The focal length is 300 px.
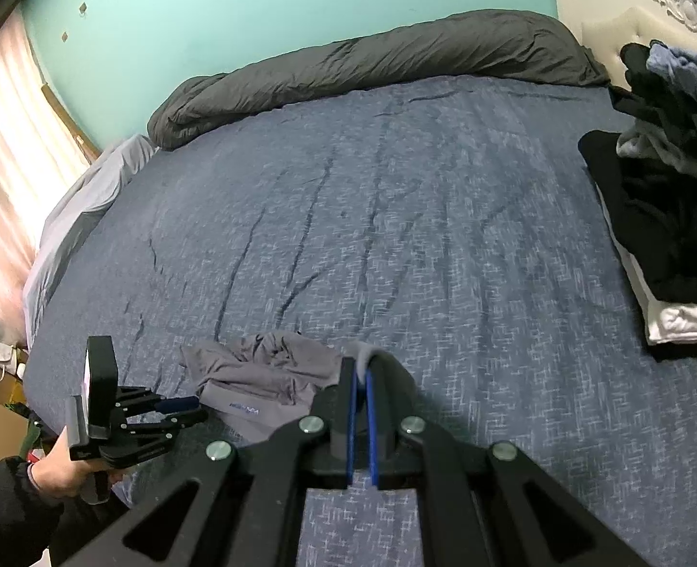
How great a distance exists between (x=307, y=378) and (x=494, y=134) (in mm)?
556

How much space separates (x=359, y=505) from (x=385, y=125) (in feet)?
2.302

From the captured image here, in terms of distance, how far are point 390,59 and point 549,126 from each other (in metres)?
0.497

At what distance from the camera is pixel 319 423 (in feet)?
0.265

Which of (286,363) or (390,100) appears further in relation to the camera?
(390,100)

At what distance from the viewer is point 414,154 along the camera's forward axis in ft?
1.673

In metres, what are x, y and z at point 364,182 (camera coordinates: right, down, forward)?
(0.027, -0.176, 0.495)

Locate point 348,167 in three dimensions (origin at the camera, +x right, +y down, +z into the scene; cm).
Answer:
(-0.1, -22.3, 54.0)

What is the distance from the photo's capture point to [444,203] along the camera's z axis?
1.354 feet

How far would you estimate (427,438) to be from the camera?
0.238 ft

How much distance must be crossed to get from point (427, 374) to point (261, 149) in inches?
27.54

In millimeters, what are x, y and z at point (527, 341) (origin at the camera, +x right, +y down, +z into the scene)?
(184, 59, 260)

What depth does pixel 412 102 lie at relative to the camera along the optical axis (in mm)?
658

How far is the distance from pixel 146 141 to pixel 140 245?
3.247 feet

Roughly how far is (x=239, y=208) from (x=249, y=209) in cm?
3.1

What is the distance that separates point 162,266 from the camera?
0.530 metres

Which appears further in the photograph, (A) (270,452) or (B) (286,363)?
(B) (286,363)

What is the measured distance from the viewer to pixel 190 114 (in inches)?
35.21

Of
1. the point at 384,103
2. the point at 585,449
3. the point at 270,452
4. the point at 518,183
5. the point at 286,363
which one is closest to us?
the point at 270,452

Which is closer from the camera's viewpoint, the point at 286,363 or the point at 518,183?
the point at 286,363

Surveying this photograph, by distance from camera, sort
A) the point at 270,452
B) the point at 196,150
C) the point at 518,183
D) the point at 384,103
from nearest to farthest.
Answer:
1. the point at 270,452
2. the point at 518,183
3. the point at 384,103
4. the point at 196,150

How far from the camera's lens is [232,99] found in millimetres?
851

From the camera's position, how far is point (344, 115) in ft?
2.299
